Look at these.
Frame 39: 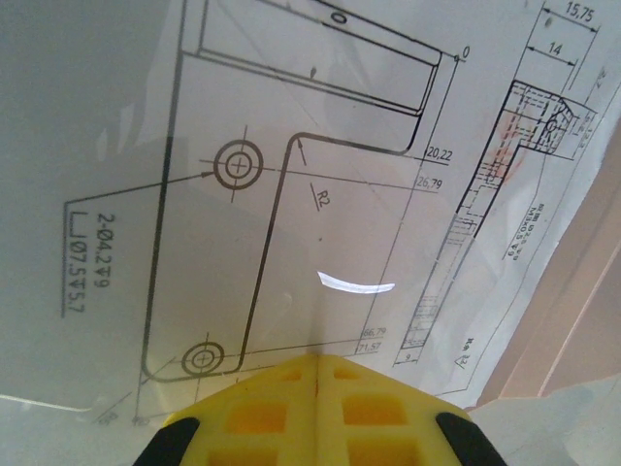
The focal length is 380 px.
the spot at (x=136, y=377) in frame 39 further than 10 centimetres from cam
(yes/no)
no
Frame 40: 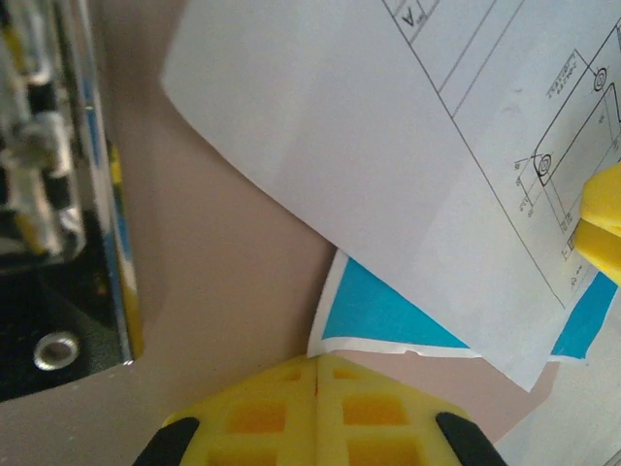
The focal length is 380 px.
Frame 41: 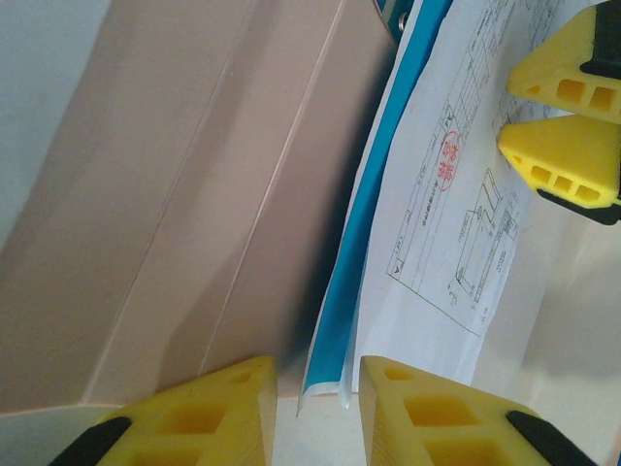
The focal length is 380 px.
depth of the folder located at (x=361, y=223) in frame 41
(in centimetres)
11.6 centimetres or so.
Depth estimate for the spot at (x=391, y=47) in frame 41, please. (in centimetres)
The depth is 11.2 centimetres.
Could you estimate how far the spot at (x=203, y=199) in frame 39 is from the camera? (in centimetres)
Its depth is about 6.6 centimetres.
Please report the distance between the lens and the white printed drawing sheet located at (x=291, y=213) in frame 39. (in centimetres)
The depth is 7.6 centimetres.
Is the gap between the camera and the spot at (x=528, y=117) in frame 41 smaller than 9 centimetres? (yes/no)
no
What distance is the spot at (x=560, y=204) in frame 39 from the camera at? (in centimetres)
Maybe 11.2 centimetres.
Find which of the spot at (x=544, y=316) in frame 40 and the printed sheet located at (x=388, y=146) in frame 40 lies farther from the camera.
the spot at (x=544, y=316) in frame 40
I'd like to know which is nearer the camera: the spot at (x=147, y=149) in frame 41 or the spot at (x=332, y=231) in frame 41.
Should be the spot at (x=147, y=149) in frame 41.
